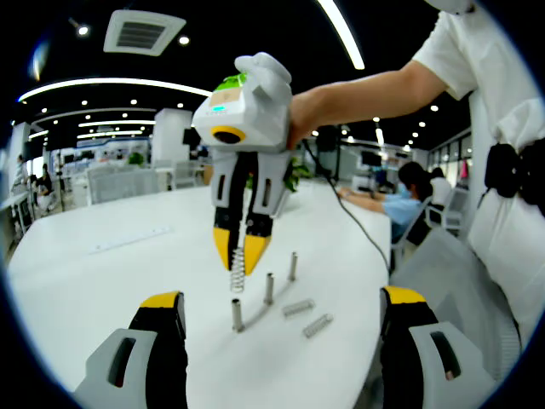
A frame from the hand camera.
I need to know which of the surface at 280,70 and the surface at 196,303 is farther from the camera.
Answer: surface at 196,303
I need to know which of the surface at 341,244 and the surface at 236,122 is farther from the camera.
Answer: surface at 341,244
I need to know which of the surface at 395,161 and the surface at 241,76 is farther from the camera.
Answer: surface at 395,161
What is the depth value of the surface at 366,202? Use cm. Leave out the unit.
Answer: 96.8
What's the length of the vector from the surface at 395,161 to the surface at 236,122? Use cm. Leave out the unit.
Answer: 646.3
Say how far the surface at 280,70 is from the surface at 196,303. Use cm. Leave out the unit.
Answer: 31.6
